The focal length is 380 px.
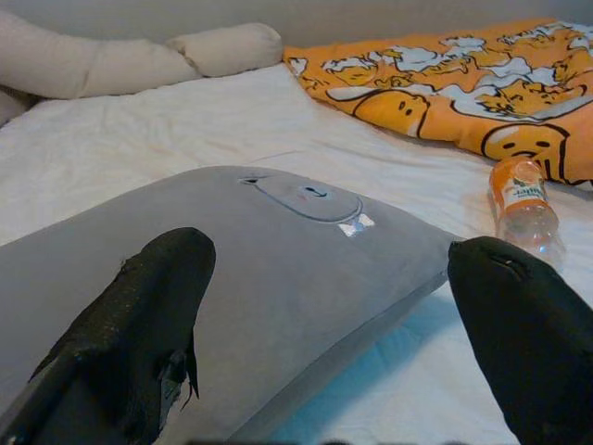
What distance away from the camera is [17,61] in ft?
2.895

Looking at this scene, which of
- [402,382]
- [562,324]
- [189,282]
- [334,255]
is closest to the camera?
[562,324]

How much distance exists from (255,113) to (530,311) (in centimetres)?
75.0

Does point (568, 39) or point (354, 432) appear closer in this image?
point (354, 432)

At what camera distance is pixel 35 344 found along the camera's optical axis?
0.165 metres

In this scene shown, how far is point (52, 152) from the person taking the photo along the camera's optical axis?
2.286ft

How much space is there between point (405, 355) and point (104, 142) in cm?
66.8

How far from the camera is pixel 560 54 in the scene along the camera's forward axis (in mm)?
833

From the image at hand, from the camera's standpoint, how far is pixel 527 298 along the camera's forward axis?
0.069 m

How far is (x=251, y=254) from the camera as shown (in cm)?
21.4

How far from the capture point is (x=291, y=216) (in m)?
0.241

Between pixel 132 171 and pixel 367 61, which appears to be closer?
pixel 132 171

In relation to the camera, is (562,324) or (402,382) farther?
(402,382)

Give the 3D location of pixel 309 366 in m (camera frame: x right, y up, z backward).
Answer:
(0.005, -0.077, -0.203)

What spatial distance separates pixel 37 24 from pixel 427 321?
1189 mm

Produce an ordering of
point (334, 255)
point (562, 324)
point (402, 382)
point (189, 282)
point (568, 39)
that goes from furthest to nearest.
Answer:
point (568, 39) → point (402, 382) → point (334, 255) → point (189, 282) → point (562, 324)

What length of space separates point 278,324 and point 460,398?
0.538 feet

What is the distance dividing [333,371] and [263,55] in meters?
0.958

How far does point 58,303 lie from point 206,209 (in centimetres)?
9.4

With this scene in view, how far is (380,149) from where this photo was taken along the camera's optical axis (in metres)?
0.595

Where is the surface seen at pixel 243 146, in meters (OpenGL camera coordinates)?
(-0.097, 0.131, -0.654)

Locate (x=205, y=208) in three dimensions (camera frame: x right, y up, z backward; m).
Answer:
(-0.060, 0.009, -0.240)

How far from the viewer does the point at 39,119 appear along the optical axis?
33.68 inches
